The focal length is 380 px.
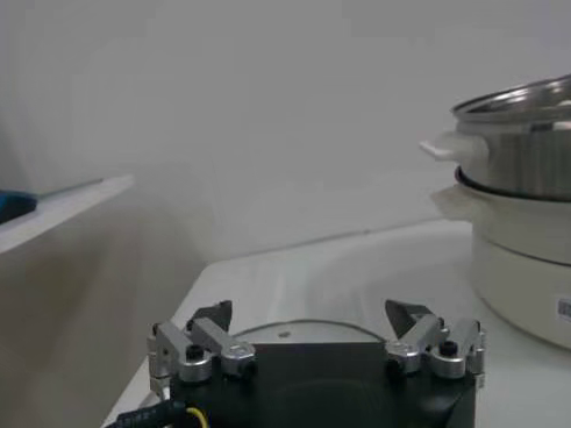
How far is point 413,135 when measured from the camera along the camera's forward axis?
2.196 feet

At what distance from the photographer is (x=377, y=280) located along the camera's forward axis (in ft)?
1.797

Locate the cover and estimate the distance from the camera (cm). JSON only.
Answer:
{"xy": [309, 333], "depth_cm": 45.6}

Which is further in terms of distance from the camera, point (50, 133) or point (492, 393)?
point (50, 133)

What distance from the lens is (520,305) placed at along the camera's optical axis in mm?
352

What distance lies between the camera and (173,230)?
0.759m

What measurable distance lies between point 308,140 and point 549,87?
1.183 feet

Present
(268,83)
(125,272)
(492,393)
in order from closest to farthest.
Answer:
(492,393) → (268,83) → (125,272)

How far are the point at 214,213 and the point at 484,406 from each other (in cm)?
55.2

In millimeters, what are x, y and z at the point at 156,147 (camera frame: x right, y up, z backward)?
(-240, 124, -711)

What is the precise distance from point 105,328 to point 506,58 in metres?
0.940

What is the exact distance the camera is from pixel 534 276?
330 millimetres

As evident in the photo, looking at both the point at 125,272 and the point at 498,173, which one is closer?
the point at 498,173

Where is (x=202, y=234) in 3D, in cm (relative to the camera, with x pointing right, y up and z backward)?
(-16.3, -4.0, -75.8)

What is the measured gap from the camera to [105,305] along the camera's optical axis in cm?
82.3

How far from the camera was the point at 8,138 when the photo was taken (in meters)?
0.729

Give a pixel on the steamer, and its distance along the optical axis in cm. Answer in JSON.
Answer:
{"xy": [565, 151], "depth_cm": 27.4}

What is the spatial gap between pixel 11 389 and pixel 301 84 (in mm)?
977

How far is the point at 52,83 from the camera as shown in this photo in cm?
69.0
